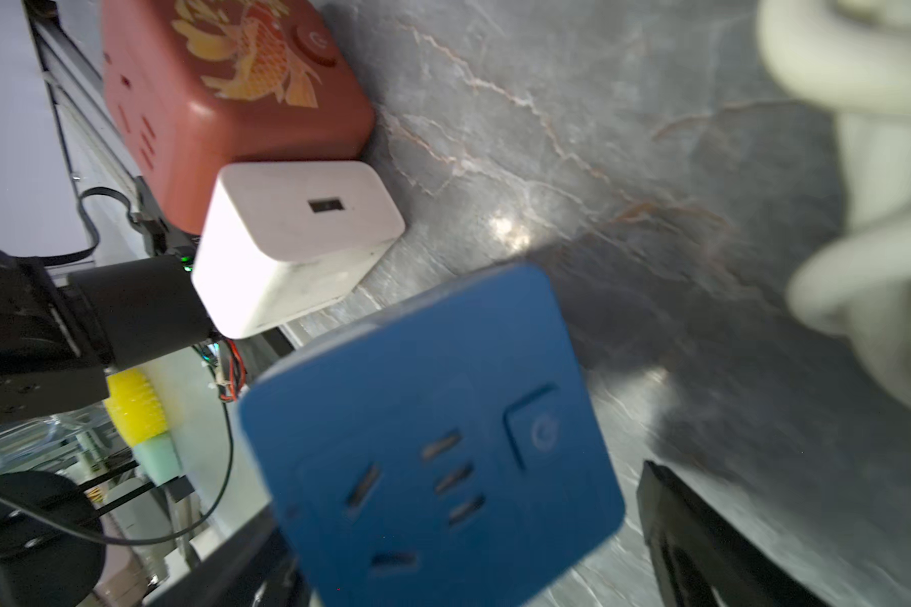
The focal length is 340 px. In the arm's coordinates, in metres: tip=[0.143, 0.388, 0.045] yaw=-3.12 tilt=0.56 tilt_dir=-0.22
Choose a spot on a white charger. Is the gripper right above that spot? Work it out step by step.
White charger: at (304, 224)
Where the gripper would land: (535, 416)
Error right in the image ≈ -0.064 m
Error up in the image ≈ 0.064 m
Image right, in the arm's axes = (cos(yaw), sin(yaw)) = (cos(-3.12), sin(-3.12)) = (-1.000, -0.022)
Image up, in the arm's axes = (-sin(yaw), cos(yaw)) = (0.022, -1.000)
Move = error right × image right + error up × image up = -0.064 × (-1.000, -0.022) + 0.064 × (0.022, -1.000) = (0.065, -0.063) m
Goal = tip + move = (0.143, 0.388) + (0.065, -0.063) = (0.208, 0.325) m
Length of the move = √(0.065² + (-0.063)²) = 0.091 m
Lined up (within 0.02 m)? 0.091 ≥ 0.02, so no
